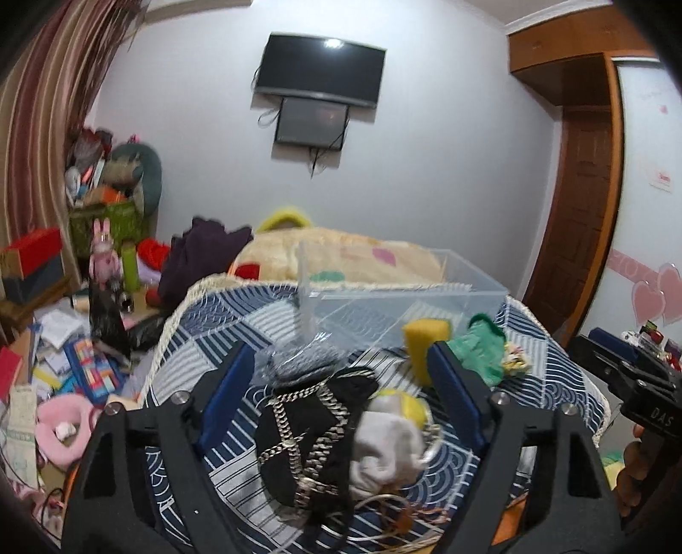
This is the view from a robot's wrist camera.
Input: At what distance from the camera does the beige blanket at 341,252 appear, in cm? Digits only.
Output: 39.1
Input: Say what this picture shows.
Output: It shows a cluttered room with assorted items and a clear plastic bin on a table covered by a blue and white patterned cloth.
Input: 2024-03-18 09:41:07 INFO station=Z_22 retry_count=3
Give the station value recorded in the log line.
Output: Z_22
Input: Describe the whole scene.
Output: A table with a blue and white patterned cloth stands in a cluttered room, holding a clear plastic bin, a black item with silver chains, and several soft items. Piles of belongings fill the left side beside a striped curtain, and two dark panels hang on the pale back wall. Dark gripper parts show in the foreground, and a wooden door is on the right.
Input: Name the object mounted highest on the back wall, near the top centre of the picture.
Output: It is a flat black screen that looks like a television.
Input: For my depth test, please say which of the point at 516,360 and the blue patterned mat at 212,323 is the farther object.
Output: blue patterned mat
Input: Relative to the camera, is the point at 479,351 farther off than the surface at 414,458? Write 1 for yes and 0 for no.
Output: 1
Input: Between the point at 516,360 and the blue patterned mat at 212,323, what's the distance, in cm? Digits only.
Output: 35.2
